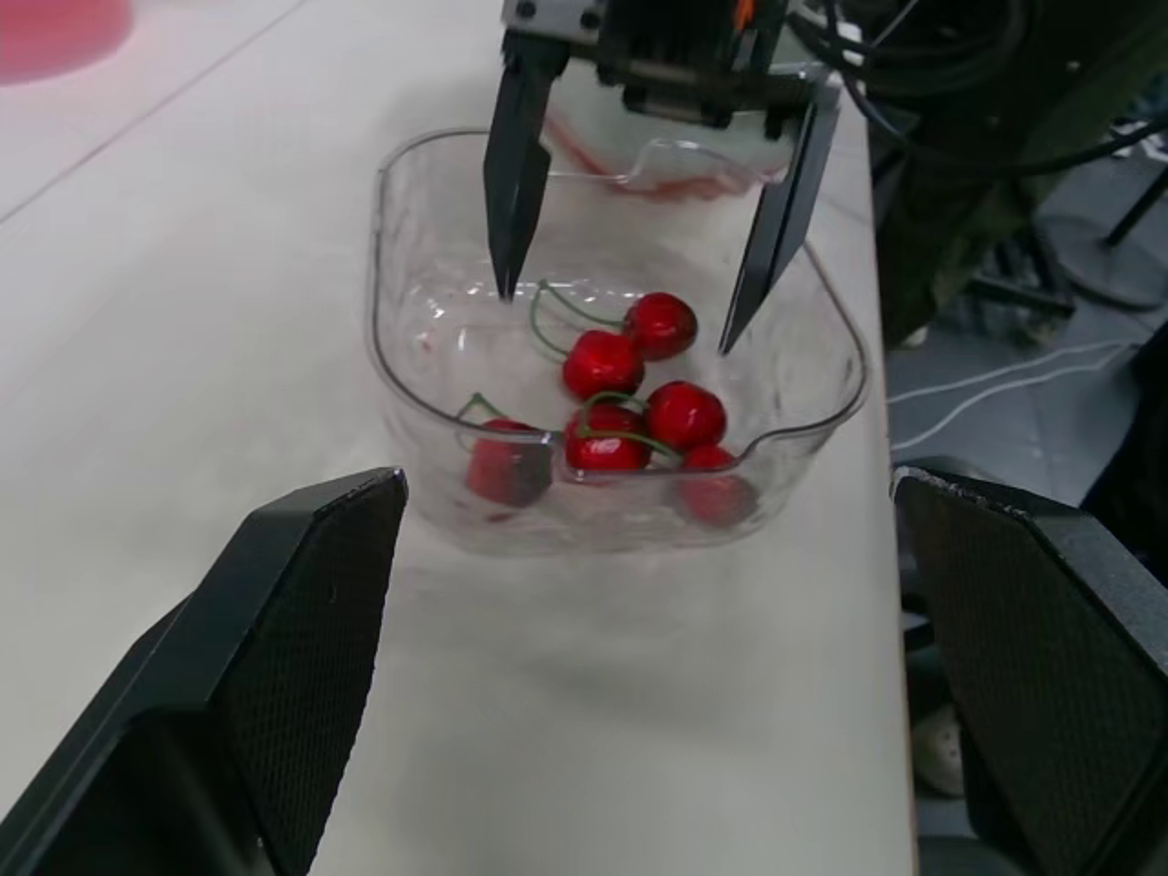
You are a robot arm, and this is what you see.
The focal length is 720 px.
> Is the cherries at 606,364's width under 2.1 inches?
Yes
